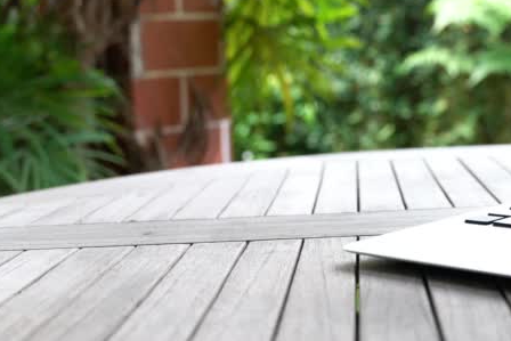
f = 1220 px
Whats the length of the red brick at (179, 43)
0.20 m.
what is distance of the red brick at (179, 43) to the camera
3.19 m.
